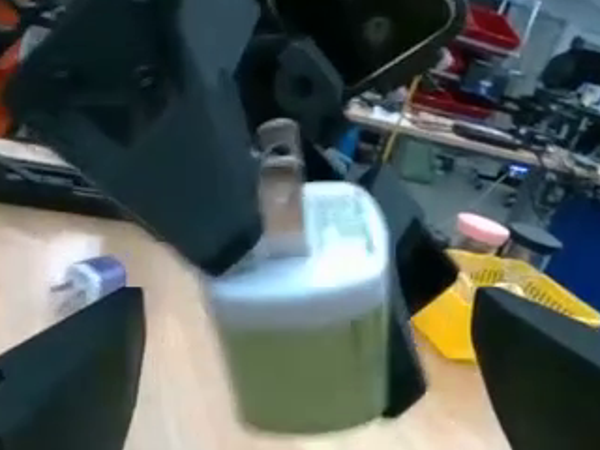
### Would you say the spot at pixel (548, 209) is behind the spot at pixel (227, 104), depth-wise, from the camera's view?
Yes

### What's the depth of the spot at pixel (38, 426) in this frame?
0.064 meters

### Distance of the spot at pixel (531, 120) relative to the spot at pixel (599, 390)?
3.258 meters

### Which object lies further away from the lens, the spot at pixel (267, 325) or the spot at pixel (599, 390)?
The spot at pixel (267, 325)

